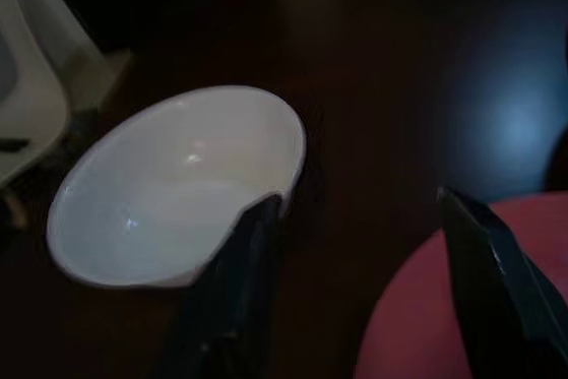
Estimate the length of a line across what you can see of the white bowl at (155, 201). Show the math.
Actual size ≈ 14.8 cm
Edges: (68, 274), (281, 99)
Apparent size = √((281 - 68)² + (274 - 99)²) = 276 px
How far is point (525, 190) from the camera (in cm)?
22.4
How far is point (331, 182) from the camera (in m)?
0.26
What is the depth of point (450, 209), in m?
0.10
